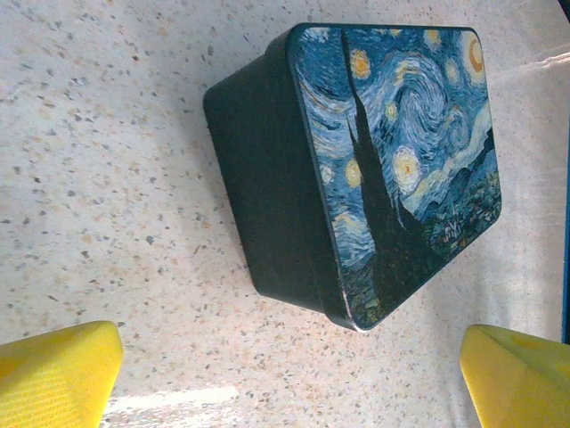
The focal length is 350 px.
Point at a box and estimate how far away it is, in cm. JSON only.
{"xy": [356, 168], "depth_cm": 14.6}
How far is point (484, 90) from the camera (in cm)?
22.6
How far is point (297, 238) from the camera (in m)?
0.154
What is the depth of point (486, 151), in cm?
22.7
